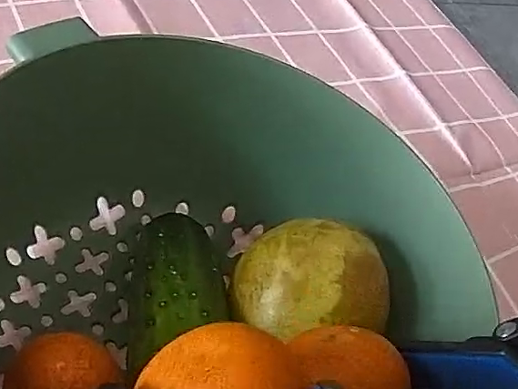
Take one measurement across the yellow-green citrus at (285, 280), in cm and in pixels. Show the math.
Real size ≈ 5.8 cm
Edges: (230, 284), (387, 273)
Size in pixels = √((387 - 230)² + (284 - 273)²) = 157 px
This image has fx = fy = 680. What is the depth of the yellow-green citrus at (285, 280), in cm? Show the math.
Depth = focal length · real size / size in pixels = 680 · 5.8 / 157 = 25.1 cm
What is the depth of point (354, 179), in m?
0.272
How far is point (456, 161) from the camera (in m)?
0.393
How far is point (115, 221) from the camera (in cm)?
28.8
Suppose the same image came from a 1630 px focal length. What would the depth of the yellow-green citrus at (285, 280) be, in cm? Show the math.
Depth = focal length · real size / size in pixels = 1630 · 5.8 / 157 = 60.2 cm
